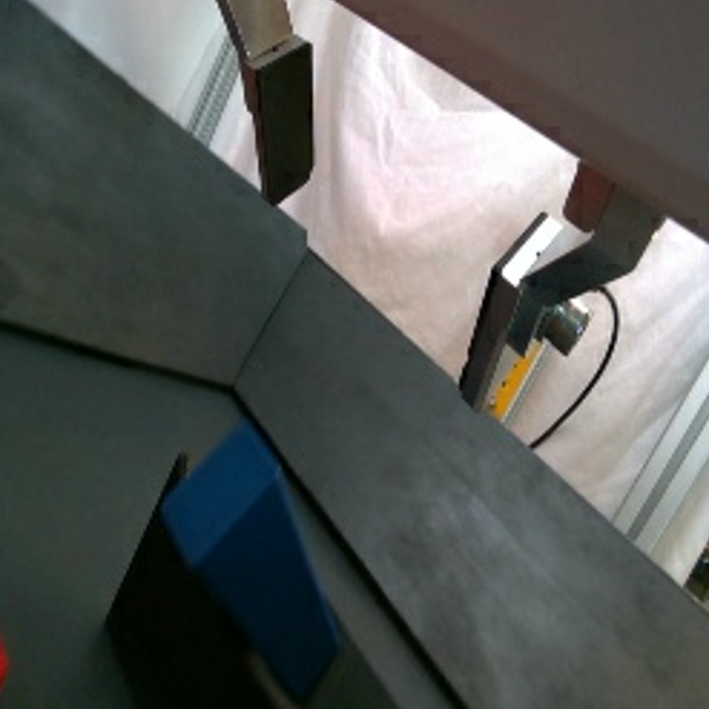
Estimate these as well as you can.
the point at (35, 182) range from camera: 0.347 m
depth at the point at (159, 638): 0.191 m
the point at (558, 612) distance from the point at (520, 420): 0.228 m
